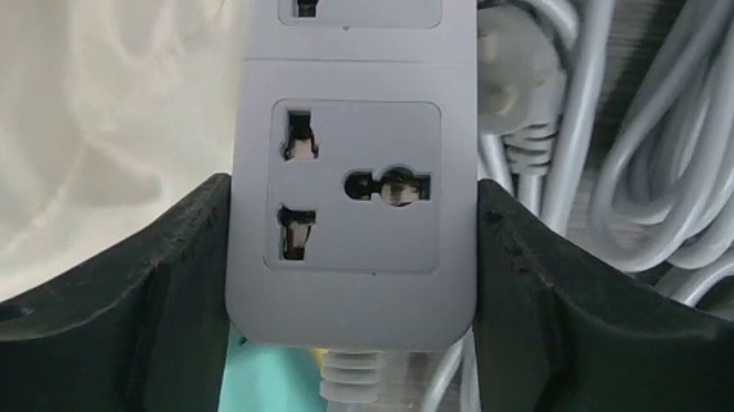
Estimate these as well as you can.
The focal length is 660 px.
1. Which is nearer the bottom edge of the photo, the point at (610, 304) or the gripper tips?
The point at (610, 304).
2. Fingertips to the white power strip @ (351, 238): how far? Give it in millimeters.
About 26 millimeters.
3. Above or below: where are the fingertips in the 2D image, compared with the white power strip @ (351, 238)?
Above.
